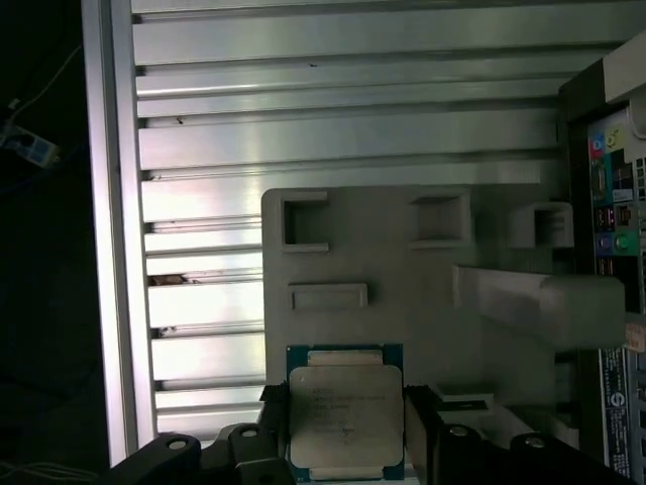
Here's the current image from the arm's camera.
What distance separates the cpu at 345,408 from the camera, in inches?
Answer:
The cpu at 345,408 is at a depth of 5.7 in.
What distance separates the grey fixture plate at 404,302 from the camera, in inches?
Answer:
The grey fixture plate at 404,302 is at a depth of 11.7 in.
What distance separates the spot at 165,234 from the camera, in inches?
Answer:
The spot at 165,234 is at a depth of 11.8 in.
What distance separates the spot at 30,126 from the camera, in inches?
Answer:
The spot at 30,126 is at a depth of 43.0 in.
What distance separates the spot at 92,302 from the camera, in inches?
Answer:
The spot at 92,302 is at a depth of 42.9 in.
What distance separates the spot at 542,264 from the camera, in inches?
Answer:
The spot at 542,264 is at a depth of 11.9 in.
